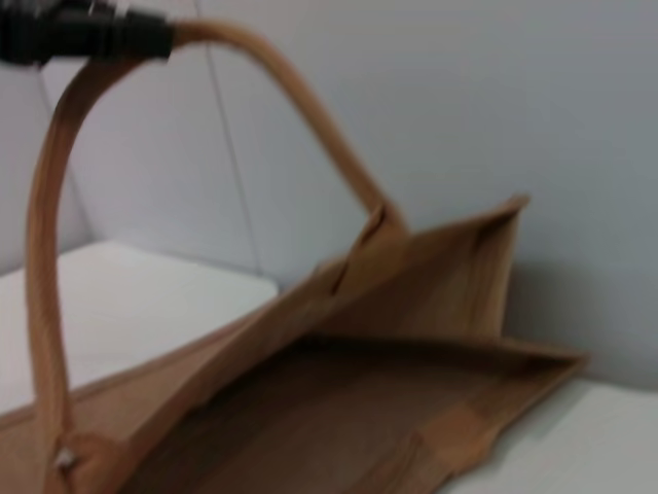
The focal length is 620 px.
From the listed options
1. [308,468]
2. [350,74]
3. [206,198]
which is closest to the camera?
[308,468]

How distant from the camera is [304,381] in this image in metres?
0.408

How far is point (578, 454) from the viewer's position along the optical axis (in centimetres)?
30.8

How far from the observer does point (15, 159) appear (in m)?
0.845

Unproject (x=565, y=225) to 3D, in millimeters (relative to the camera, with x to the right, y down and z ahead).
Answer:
(138, -13, 375)

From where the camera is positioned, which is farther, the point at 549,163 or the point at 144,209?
the point at 144,209

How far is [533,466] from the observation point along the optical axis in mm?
304

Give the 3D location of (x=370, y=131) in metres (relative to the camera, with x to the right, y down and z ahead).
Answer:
(0.025, -0.086, 0.456)

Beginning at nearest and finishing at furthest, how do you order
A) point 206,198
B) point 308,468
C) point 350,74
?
point 308,468 → point 350,74 → point 206,198

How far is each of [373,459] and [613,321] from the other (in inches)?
6.62

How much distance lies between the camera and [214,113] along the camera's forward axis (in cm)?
59.1

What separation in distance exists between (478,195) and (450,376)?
0.119m

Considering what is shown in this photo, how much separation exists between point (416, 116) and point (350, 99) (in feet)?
0.201

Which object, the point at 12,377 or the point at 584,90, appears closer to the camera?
the point at 584,90

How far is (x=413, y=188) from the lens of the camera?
447 millimetres

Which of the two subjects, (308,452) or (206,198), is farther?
(206,198)

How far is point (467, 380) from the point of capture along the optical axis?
0.378 m

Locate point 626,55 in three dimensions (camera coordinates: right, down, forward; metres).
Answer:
(0.147, -0.098, 0.318)

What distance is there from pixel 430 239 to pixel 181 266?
409mm

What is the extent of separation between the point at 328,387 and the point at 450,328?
0.284 feet

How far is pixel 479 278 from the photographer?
38.5cm

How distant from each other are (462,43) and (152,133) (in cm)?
41.6

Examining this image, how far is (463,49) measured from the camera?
1.246 ft
